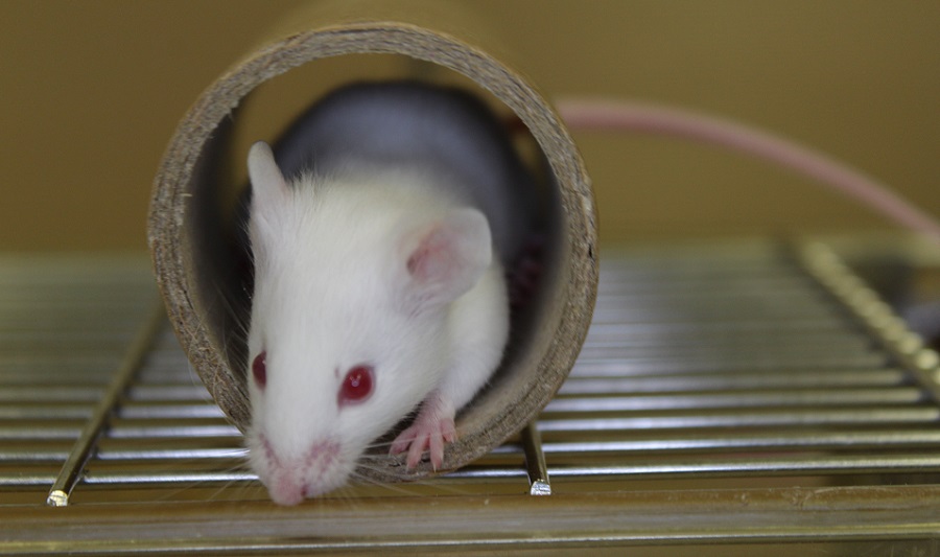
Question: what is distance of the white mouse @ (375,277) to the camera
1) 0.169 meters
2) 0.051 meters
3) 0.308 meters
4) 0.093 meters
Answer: 1) 0.169 meters

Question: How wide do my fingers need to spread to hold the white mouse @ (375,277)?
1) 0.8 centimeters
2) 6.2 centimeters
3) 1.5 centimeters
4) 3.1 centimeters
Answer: 4) 3.1 centimeters

